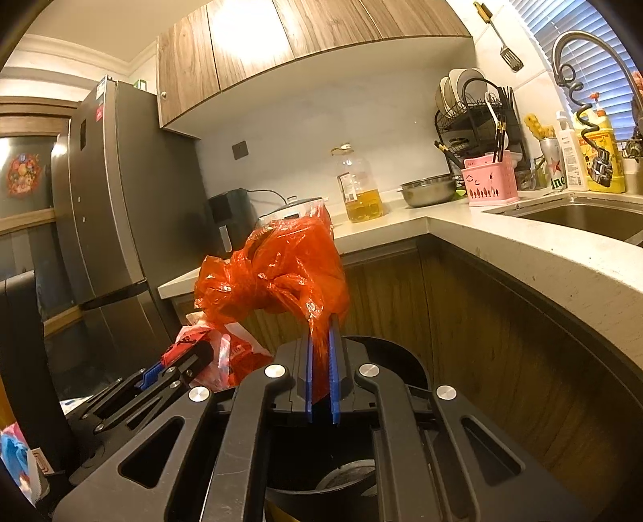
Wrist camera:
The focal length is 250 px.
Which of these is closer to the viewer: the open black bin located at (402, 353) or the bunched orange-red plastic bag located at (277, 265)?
In this photo, of the open black bin located at (402, 353) and the bunched orange-red plastic bag located at (277, 265), the one closer to the camera is the bunched orange-red plastic bag.
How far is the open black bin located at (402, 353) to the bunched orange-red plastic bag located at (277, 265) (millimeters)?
From the open black bin located at (402, 353) to the bunched orange-red plastic bag located at (277, 265) it is 190 mm.
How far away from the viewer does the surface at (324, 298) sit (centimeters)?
Measured from the camera, the surface at (324, 298) is 12.7 cm away.
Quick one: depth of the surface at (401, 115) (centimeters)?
The camera is separated from the surface at (401, 115) by 105.6 cm.
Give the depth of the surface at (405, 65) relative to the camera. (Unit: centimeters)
Relative to the camera, the surface at (405, 65) sits at a depth of 90.9 cm.
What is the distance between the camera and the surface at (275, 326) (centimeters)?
Seen from the camera, the surface at (275, 326) lies at a depth of 79.3 cm.
